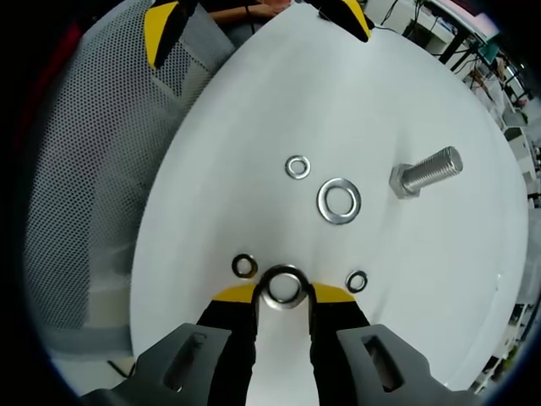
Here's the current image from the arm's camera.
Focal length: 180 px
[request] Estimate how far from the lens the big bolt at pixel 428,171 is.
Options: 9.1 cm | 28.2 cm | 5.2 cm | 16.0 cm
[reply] 9.1 cm
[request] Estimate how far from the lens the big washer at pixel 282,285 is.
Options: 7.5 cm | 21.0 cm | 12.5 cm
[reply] 12.5 cm
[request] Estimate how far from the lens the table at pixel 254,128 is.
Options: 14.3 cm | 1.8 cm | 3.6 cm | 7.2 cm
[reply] 14.3 cm
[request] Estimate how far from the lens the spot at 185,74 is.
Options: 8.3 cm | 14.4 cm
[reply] 14.4 cm
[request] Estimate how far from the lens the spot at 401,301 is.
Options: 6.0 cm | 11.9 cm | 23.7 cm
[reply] 11.9 cm
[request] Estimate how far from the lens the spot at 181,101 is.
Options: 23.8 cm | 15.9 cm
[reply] 15.9 cm
